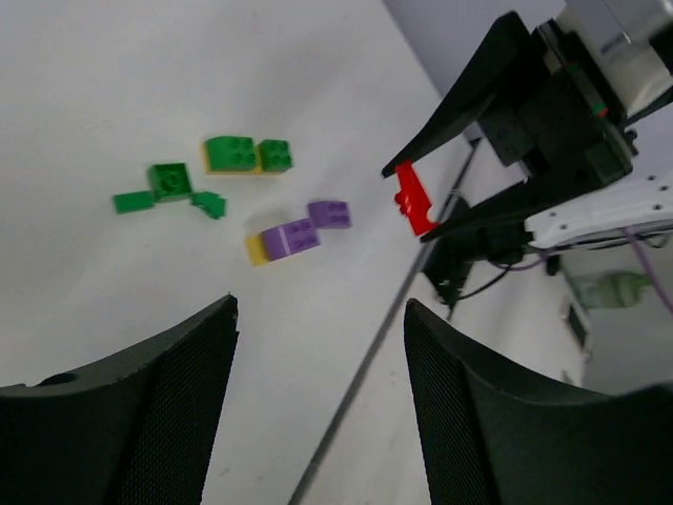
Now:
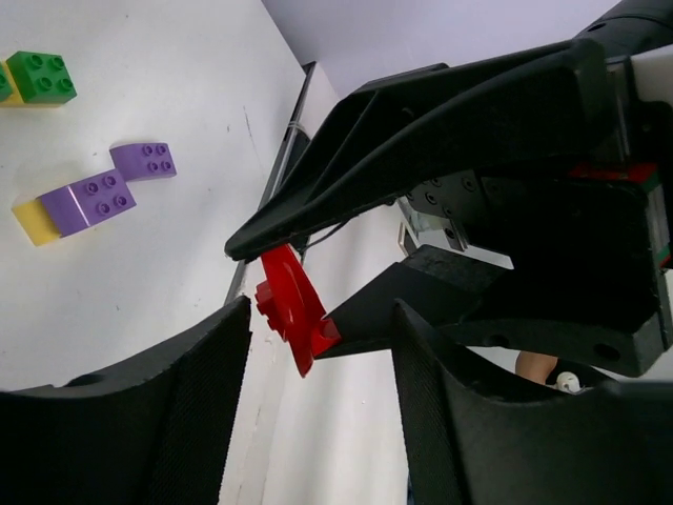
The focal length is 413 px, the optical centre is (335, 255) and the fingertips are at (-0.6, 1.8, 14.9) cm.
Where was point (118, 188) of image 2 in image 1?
[310, 231]
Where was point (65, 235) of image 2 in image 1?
[272, 260]
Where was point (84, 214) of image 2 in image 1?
[286, 246]
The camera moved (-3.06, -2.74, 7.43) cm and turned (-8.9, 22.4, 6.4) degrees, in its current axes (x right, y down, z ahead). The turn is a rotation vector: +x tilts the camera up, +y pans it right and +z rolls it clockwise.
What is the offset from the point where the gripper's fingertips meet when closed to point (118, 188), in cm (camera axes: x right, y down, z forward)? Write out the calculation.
In image 1: (310, 231)
Lens distortion: small
Corrected for the turn = (310, 231) rotated by (8.9, -22.4, -6.4) degrees = (125, 172)
Disparity in y = 172 − 188 = -16 px
Pixels from centre = 172 − 255 = -83 px
Depth = (focal length × move down − pixels from centre × move ahead) ÷ disparity = (413 × (-2.74) − (-83) × 7.43) ÷ (-16) = (-1131.62 − (-616.69)) ÷ (-16) = -514.93 ÷ (-16) = 32.2 cm
Right of the camera = (x − centre x) × depth ÷ focal length = (118 − 335) × 32.2 ÷ 413 = -16.9 cm
Down from the camera = (y − centre y) × depth ÷ focal length = (188 − 255) × 32.2 ÷ 413 = -5.2 cm
From the fingertips = (right, down, depth) − fingertips = (-16.9, -5.2, 32.2) − (-0.6, 1.8, 14.9) = (-16.3, -7.0, 17.3) cm
Is that point where the fingertips would close? no
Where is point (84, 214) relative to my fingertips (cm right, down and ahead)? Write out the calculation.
In image 1: (286, 246)
Lens distortion: small
Corrected for the turn = (286, 246) rotated by (8.9, -22.4, -6.4) degrees = (97, 191)
Disparity in y = 191 − 214 = -23 px
Pixels from centre = 191 − 255 = -64 px
Depth = (focal length × move down − pixels from centre × move ahead) ÷ disparity = (413 × (-2.74) − (-64) × 7.43) ÷ (-23) = (-1131.62 − (-475.52)) ÷ (-23) = -656.1 ÷ (-23) = 28.5 cm
Right of the camera ≈ -17.5 cm
Down from the camera ≈ -2.9 cm
From the fingertips = (right, down, depth) − fingertips = (-17.5, -2.9, 28.5) − (-0.6, 1.8, 14.9) = (-16.9, -4.7, 13.6) cm
Is that point where the fingertips would close? no
